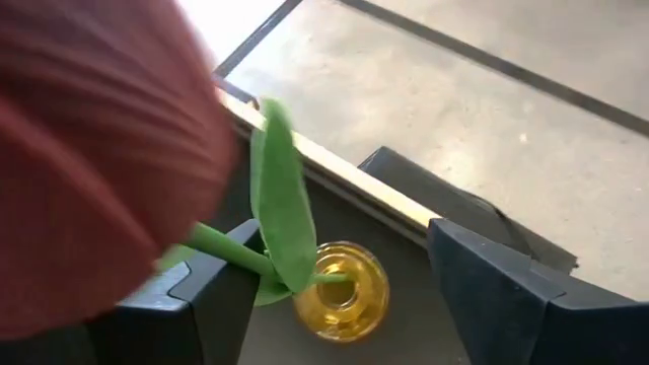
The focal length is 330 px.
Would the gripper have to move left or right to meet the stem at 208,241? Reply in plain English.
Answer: With respect to the fingers, the stem at 208,241 is located on the left.
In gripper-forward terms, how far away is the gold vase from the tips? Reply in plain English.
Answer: Counting only the direction the gripper points, the gold vase is ahead of the jaw tips by 94 mm.
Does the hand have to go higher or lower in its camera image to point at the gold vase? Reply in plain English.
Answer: In the camera picture, the jaws need to travel toward the gold vase by going down.
